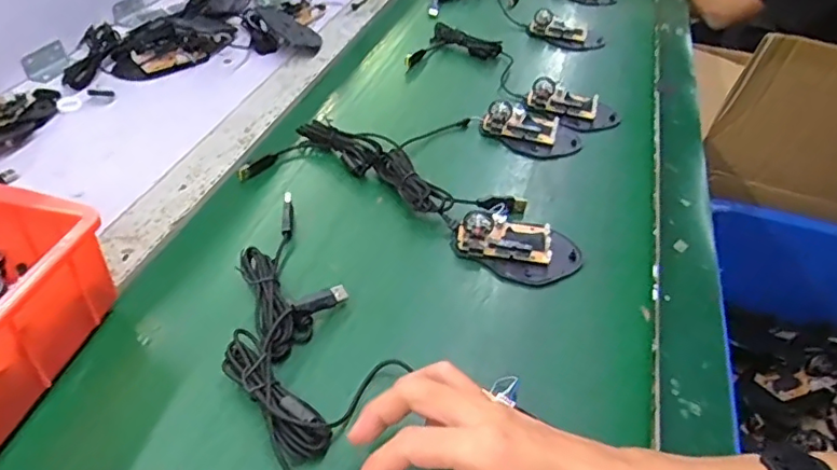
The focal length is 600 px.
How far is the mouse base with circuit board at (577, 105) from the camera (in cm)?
69.6
